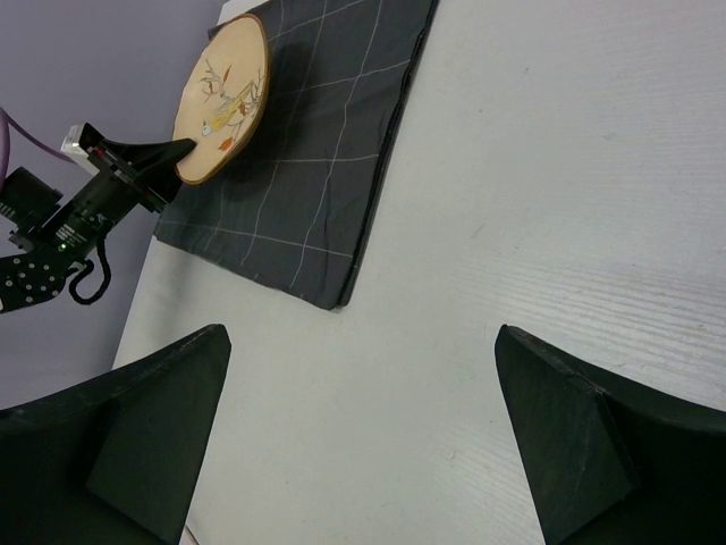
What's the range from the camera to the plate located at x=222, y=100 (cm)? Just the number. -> 53
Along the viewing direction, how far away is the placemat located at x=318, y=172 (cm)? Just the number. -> 45
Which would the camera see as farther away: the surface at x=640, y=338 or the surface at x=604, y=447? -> surface at x=640, y=338
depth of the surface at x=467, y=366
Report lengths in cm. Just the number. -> 29
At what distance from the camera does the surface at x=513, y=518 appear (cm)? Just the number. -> 25
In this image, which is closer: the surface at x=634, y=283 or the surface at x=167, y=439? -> surface at x=167, y=439
